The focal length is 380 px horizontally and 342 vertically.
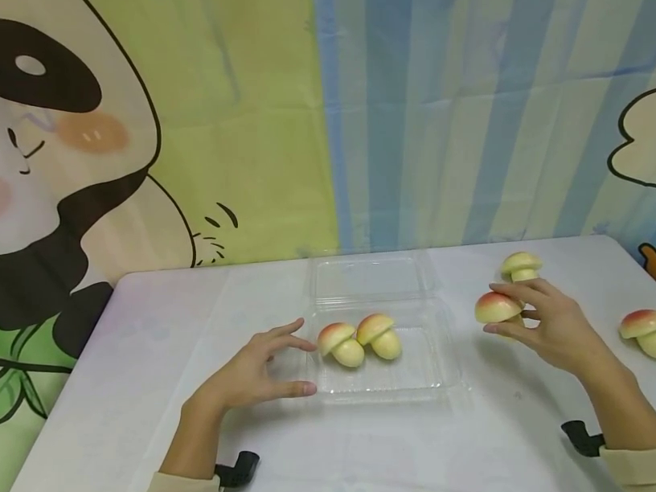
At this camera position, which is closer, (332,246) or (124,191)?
(124,191)

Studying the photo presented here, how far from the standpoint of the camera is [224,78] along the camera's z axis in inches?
20.45

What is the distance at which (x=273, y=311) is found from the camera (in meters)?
0.648

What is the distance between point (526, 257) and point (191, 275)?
627mm

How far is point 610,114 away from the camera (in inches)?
23.63

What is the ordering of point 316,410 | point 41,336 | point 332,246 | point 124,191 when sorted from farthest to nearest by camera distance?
1. point 332,246
2. point 124,191
3. point 41,336
4. point 316,410

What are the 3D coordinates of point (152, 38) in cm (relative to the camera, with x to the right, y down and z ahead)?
(-21.5, -28.3, 48.3)

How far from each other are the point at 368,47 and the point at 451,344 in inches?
18.91

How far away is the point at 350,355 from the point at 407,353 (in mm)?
92

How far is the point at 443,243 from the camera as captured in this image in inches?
29.44

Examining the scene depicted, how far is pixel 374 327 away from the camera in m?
0.546

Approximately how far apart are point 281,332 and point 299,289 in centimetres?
16.9

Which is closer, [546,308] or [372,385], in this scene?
[546,308]

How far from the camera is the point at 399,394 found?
523 millimetres

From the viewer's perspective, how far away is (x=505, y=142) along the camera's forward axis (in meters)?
0.609

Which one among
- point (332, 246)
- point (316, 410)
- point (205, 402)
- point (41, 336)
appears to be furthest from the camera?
point (332, 246)

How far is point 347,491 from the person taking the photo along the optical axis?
43.2 cm

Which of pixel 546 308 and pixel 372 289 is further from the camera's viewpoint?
pixel 372 289

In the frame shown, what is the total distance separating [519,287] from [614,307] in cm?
25.6

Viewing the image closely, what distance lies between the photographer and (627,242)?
73.9 cm

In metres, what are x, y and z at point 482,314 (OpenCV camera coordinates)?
(0.209, 0.103, 0.501)

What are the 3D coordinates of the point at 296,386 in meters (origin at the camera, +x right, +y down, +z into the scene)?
(-0.040, 0.196, 0.466)

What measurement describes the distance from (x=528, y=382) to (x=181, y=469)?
459mm
